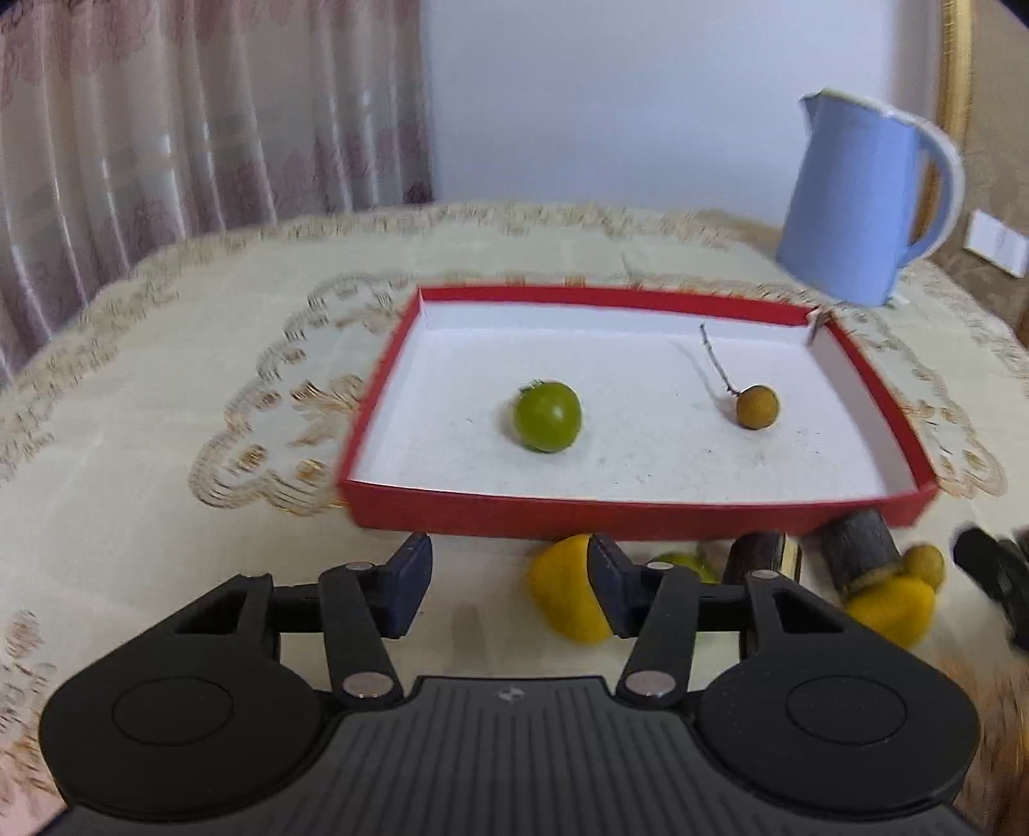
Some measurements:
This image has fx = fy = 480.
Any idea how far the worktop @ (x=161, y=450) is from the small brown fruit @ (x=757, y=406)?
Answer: roughly 37.4 cm
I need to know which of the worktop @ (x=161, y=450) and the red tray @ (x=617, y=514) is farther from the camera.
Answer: the worktop
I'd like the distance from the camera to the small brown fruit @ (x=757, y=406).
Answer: roughly 25.5 cm
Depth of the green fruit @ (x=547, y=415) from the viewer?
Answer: roughly 23.5 cm
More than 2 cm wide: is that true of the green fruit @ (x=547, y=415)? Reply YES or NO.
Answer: YES
